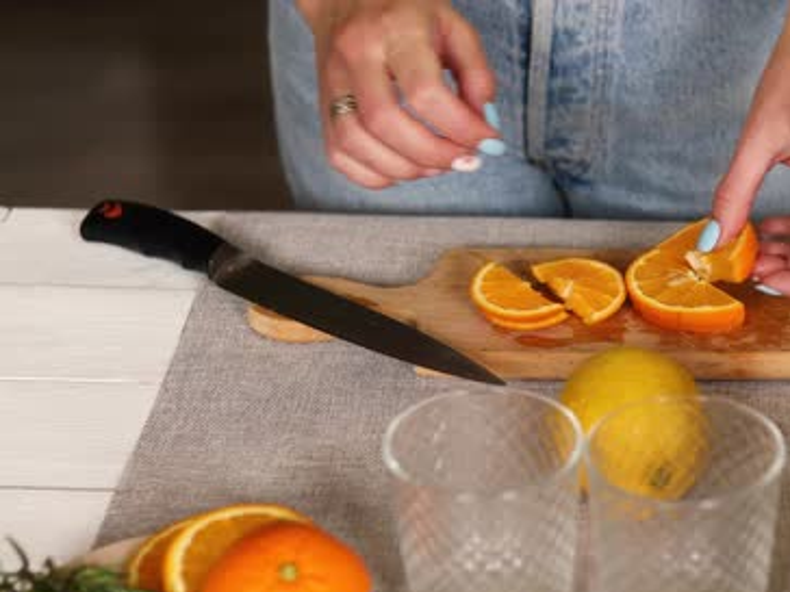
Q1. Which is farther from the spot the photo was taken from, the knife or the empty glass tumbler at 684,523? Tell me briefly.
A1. The knife, by depth.

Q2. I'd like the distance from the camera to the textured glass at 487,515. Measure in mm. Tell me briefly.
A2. About 955 mm from the camera.

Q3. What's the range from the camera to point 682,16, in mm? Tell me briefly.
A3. 1420 mm from the camera.

